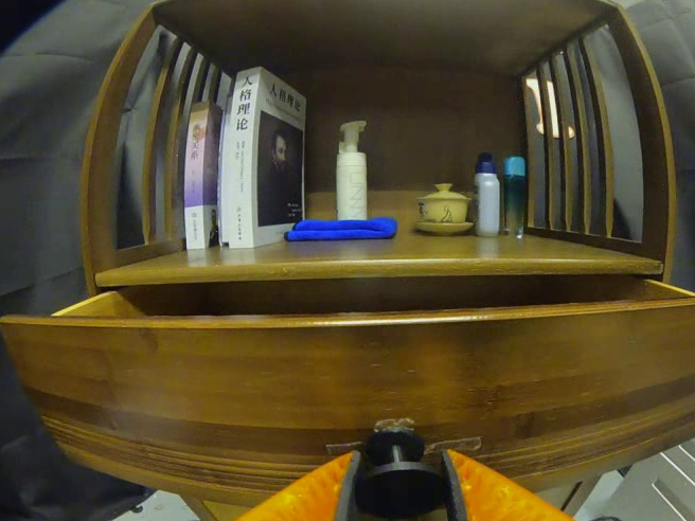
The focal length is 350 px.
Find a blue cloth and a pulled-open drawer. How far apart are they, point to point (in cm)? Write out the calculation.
Blue cloth: at (313, 228), depth ≈ 43.7 cm
Pulled-open drawer: at (205, 384), depth ≈ 14.1 cm
Difference in the image plane ≈ 16.3 cm
Depth difference = 43.7 - 14.1 = 29.6 cm
Distance = √(difference in the image plane² + depth difference²) = √(16.3² + 29.6²) = 33.8 cm
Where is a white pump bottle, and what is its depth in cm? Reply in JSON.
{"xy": [351, 164], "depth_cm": 44.9}
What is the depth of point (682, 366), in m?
0.16
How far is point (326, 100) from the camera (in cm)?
50.3
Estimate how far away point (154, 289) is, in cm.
27.6
